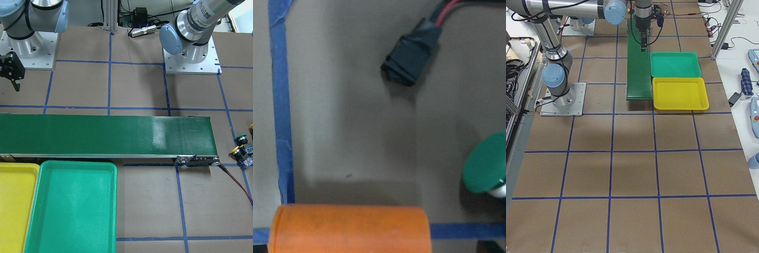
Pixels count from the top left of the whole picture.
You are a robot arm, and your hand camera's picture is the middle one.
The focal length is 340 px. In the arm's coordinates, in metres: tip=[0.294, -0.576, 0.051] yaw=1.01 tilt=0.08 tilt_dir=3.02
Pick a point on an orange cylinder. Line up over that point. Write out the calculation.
Orange cylinder: at (350, 249)
Going straight down, the gripper lands at: (369, 250)
Gap right in the picture ~ -0.009 m
Gap up in the picture ~ 0.001 m
Picture right, in the arm's axes = (cos(yaw), sin(yaw)) = (cos(1.01), sin(1.01)) = (0.532, 0.847)
Picture up, in the arm's axes = (-sin(yaw), cos(yaw)) = (-0.847, 0.532)
Move = gap right * picture right + gap up * picture up = -0.009 * (0.532, 0.847) + 0.001 * (-0.847, 0.532) = (-0.006, -0.007) m
Target = tip + move = (0.294, -0.576) + (-0.006, -0.007) = (0.288, -0.583) m
Length of the move = sqrt((-0.006)**2 + (-0.007)**2) = 0.009 m
Already lined up (within 0.02 m)? 0.009 < 0.02, so yes
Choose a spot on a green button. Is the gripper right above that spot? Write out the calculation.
Green button: at (495, 165)
Going straight down, the gripper lands at: (369, 250)
Gap right in the picture ~ 0.066 m
Gap up in the picture ~ 0.037 m
Picture right, in the arm's axes = (cos(yaw), sin(yaw)) = (cos(1.01), sin(1.01)) = (0.532, 0.847)
Picture up, in the arm's axes = (-sin(yaw), cos(yaw)) = (-0.847, 0.532)
Move = gap right * picture right + gap up * picture up = 0.066 * (0.532, 0.847) + 0.037 * (-0.847, 0.532) = (0.004, 0.076) m
Target = tip + move = (0.294, -0.576) + (0.004, 0.076) = (0.298, -0.500) m
Length of the move = sqrt(0.004**2 + 0.076**2) = 0.076 m
Lined up (within 0.02 m)? 0.076 >= 0.02, so no
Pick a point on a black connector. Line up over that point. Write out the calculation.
Black connector: at (410, 62)
Going straight down, the gripper lands at: (369, 250)
Gap right in the picture ~ 0.026 m
Gap up in the picture ~ 0.093 m
Picture right, in the arm's axes = (cos(yaw), sin(yaw)) = (cos(1.01), sin(1.01)) = (0.532, 0.847)
Picture up, in the arm's axes = (-sin(yaw), cos(yaw)) = (-0.847, 0.532)
Move = gap right * picture right + gap up * picture up = 0.026 * (0.532, 0.847) + 0.093 * (-0.847, 0.532) = (-0.065, 0.071) m
Target = tip + move = (0.294, -0.576) + (-0.065, 0.071) = (0.229, -0.505) m
Length of the move = sqrt((-0.065)**2 + 0.071**2) = 0.096 m
Already lined up (within 0.02 m)? 0.096 >= 0.02, so no
